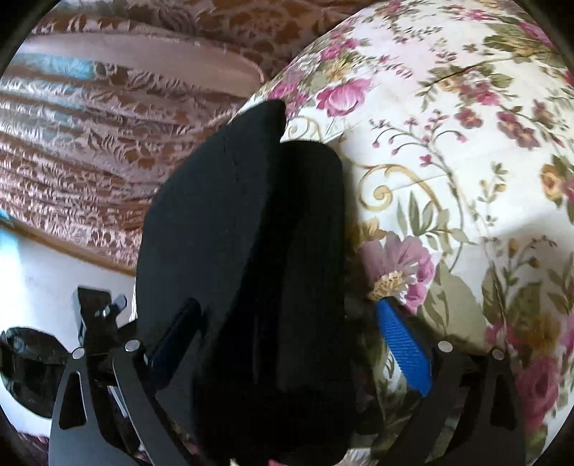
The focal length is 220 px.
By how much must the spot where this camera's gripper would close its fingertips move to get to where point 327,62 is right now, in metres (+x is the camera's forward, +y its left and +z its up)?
(0.080, -0.051, 0.262)

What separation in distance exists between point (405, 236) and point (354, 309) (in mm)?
48

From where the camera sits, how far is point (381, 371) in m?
0.087

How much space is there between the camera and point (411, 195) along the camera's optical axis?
0.105m

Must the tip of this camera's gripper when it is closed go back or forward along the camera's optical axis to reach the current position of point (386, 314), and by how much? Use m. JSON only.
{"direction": "back", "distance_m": 0.040}

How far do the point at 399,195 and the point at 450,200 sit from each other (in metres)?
0.031

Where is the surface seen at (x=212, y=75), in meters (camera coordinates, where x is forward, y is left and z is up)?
(0.308, 0.139, 0.309)

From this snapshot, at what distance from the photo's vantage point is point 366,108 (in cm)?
14.9

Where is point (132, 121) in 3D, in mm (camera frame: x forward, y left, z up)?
(394, 391, 302)

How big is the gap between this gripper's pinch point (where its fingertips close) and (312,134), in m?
0.149

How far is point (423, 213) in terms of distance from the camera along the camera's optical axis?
9.8 centimetres

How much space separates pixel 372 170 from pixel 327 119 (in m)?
0.087

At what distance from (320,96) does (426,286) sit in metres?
0.212

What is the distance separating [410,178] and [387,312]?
7.5 cm

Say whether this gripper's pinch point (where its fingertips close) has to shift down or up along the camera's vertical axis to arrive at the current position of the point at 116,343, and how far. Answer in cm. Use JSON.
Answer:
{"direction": "down", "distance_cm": 13.5}

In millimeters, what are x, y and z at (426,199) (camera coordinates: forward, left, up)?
(98, -74, 22)

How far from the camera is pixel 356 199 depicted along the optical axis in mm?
132

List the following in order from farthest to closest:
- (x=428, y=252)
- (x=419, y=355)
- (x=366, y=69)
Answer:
1. (x=366, y=69)
2. (x=428, y=252)
3. (x=419, y=355)

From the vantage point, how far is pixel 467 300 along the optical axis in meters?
0.069

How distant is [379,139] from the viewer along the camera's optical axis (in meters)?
0.132

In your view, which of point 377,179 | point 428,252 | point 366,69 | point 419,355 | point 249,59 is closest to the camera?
point 419,355

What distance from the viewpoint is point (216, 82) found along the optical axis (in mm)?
336

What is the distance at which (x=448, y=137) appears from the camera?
0.093 meters

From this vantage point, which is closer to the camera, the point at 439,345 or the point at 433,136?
the point at 439,345

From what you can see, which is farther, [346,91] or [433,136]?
[346,91]

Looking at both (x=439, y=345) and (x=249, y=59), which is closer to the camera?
(x=439, y=345)

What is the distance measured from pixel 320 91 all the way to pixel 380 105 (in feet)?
0.307
